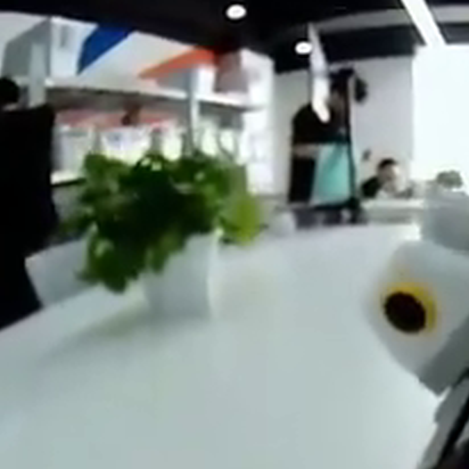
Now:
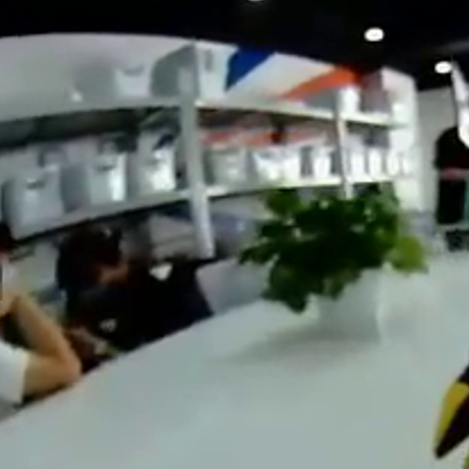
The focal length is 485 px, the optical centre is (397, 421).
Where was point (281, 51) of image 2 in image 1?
[139, 28]
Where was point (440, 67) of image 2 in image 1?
[301, 47]
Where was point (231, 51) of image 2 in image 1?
[88, 28]
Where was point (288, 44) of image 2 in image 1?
[146, 21]
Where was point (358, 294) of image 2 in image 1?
[185, 266]
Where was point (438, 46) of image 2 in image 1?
[300, 25]
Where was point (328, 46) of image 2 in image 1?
[188, 24]
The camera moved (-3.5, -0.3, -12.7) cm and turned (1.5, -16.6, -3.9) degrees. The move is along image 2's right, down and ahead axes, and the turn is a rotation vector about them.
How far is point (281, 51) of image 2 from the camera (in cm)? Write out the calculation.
Match in image 1: (139, 28)
Lens distortion: too large to triangulate
Depth by eye ≈ 288.8 cm
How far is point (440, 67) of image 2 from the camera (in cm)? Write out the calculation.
Match in image 1: (301, 47)
Lens distortion: too large to triangulate
Depth by eye ≈ 415.2 cm
